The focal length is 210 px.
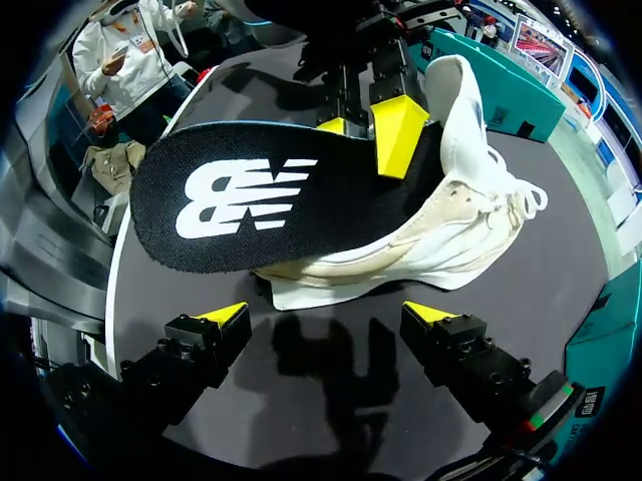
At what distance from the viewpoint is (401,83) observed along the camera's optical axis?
7.6 cm

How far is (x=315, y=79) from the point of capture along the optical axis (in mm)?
364

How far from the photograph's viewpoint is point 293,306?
16.3cm

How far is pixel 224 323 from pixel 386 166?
100mm

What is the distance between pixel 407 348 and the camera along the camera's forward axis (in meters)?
0.150

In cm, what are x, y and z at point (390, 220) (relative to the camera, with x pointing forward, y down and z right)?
(11.0, -0.5, 3.5)

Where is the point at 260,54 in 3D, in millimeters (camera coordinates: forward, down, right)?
(536, -626, -232)

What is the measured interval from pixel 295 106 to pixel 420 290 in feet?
1.073

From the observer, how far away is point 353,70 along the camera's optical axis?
4.32 inches

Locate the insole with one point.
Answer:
[252, 194]

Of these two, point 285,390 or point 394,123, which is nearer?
point 394,123

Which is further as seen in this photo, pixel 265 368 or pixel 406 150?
pixel 265 368

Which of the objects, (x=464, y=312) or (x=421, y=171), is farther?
(x=464, y=312)

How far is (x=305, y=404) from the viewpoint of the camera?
13.2 centimetres

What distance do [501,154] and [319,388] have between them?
41.7cm

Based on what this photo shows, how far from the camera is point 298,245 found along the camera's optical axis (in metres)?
0.088

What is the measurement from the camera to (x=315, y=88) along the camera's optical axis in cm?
34.2

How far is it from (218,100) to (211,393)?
0.521 metres
